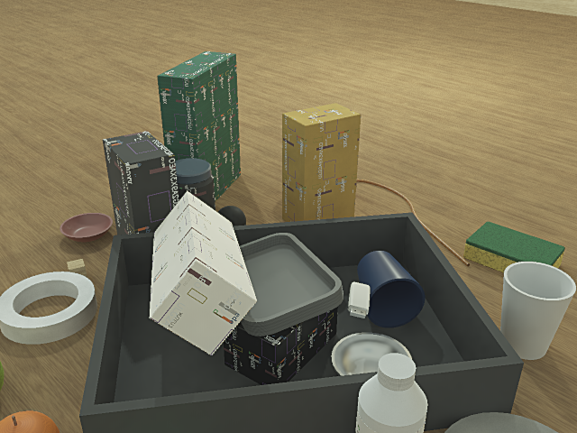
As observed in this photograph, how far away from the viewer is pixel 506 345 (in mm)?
566

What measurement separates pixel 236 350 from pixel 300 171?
1.053 ft

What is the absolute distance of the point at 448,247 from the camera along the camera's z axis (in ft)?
2.82

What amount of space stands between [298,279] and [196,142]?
13.03 inches

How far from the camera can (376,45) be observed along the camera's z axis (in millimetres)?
2044

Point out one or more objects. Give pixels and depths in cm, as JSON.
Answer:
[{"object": "tray", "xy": [287, 284], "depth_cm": 65.4}]

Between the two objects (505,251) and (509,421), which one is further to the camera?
(505,251)

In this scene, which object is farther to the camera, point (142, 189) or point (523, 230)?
point (523, 230)

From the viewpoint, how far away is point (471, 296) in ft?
2.09

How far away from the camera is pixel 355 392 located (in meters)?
0.53

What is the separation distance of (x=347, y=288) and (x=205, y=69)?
39.9 cm

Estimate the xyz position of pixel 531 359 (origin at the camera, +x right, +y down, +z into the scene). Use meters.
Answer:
(0.273, 0.161, 0.657)

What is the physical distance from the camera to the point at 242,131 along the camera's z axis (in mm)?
1293

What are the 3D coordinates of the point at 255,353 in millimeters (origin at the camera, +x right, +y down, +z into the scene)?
(-34, 140, 600)

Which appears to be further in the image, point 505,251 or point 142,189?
point 505,251

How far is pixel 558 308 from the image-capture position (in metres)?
0.61

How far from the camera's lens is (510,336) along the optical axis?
25.75 inches

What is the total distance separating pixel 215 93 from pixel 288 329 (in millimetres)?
466
